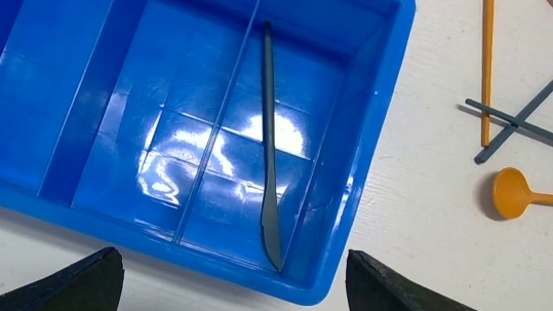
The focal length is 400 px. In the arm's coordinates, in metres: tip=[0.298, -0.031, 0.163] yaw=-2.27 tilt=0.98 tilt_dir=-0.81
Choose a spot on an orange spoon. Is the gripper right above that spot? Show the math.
Orange spoon: pixel (513, 194)
Where the gripper would land: (217, 255)
Error right in the image ≈ 0.245 m
Error up in the image ≈ 0.046 m
Image right, in the arm's axes = (cos(yaw), sin(yaw)) = (cos(-2.27), sin(-2.27)) = (-0.644, -0.765)
Image up, in the arm's axes = (-sin(yaw), cos(yaw)) = (0.765, -0.644)
Move = error right × image right + error up × image up = 0.245 × (-0.644, -0.765) + 0.046 × (0.765, -0.644) = (-0.123, -0.217) m
Goal = tip + move = (0.298, -0.031) + (-0.123, -0.217) = (0.175, -0.248) m
Distance to move = √((-0.123)² + (-0.217)²) = 0.249 m
Lined up (within 0.02 m)? 0.249 ≥ 0.02, so no
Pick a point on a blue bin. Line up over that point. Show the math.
Blue bin: pixel (93, 88)
Where the gripper would land: (217, 255)
Error right in the image ≈ -0.077 m
Error up in the image ≈ 0.106 m
Image right, in the arm's axes = (cos(yaw), sin(yaw)) = (cos(-2.27), sin(-2.27)) = (-0.644, -0.765)
Image up, in the arm's axes = (-sin(yaw), cos(yaw)) = (0.765, -0.644)
Move = error right × image right + error up × image up = -0.077 × (-0.644, -0.765) + 0.106 × (0.765, -0.644) = (0.131, -0.009) m
Goal = tip + move = (0.298, -0.031) + (0.131, -0.009) = (0.429, -0.040) m
Distance to move = √(0.131² + (-0.009)²) = 0.131 m
Already lined up (within 0.02 m)? 0.131 ≥ 0.02, so no
